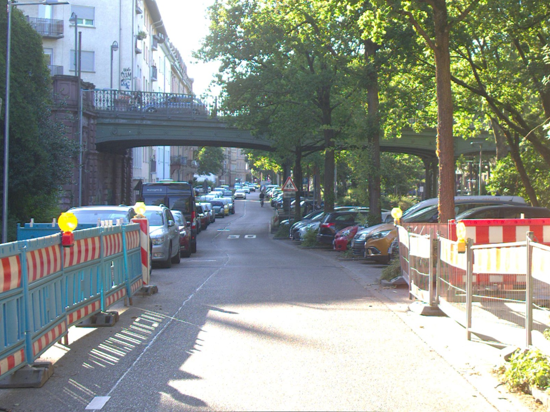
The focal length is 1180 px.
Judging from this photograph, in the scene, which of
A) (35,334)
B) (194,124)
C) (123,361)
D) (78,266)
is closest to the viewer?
(35,334)

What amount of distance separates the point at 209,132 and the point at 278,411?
5750 centimetres

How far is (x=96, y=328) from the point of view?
510 inches

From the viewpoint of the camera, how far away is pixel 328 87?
44308 mm

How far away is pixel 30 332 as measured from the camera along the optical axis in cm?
930

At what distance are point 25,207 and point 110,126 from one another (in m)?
23.0

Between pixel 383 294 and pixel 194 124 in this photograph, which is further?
pixel 194 124

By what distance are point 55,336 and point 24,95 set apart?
27123 millimetres

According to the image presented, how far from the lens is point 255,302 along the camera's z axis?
1651cm

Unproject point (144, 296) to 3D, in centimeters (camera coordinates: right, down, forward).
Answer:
(-193, 133, 1744)

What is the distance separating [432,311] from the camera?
15.1 meters

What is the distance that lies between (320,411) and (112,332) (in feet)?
16.1

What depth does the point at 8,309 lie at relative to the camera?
28.6 feet

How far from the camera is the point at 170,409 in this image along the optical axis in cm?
817

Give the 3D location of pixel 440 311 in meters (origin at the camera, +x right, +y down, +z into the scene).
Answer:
(2.11, 1.34, 15.05)

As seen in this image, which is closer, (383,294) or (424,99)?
(383,294)

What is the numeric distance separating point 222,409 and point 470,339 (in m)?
5.02

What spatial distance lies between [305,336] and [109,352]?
98.9 inches

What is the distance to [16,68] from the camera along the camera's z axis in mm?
36222

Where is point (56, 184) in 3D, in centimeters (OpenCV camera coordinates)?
(-713, -71, 3848)

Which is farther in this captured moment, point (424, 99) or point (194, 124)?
point (194, 124)

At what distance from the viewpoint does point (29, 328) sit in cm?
928

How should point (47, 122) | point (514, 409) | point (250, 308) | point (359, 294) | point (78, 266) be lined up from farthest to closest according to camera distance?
point (47, 122), point (359, 294), point (250, 308), point (78, 266), point (514, 409)
